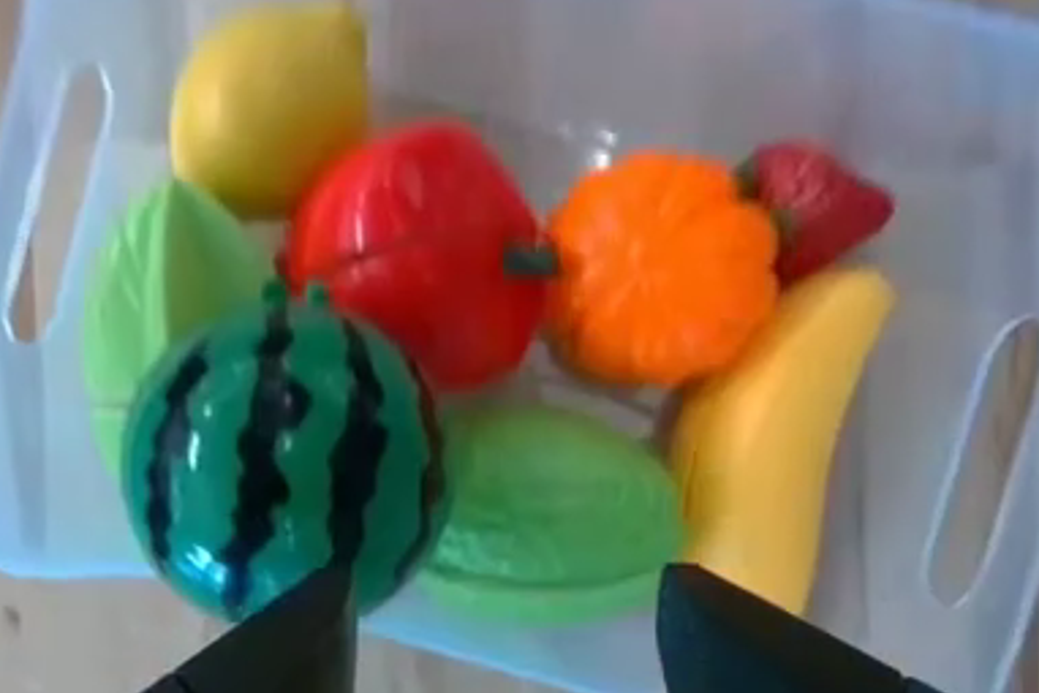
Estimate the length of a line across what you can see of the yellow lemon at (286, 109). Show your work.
True span ≈ 4.4 cm
Edge pixels: (174, 117), (369, 104)
Span in the image = sqrt((369 - 174)^2 + (117 - 104)^2) = 195 px
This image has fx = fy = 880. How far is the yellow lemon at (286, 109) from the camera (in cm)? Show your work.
Depth = focal length * true span / span in the image = 880 * 4.4 / 195 = 19.9 cm
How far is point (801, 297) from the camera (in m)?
0.194
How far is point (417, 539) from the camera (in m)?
0.155
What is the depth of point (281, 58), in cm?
19.0
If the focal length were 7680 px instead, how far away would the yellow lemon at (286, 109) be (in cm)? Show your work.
Depth = focal length * true span / span in the image = 7680 * 4.4 / 195 = 173.3 cm
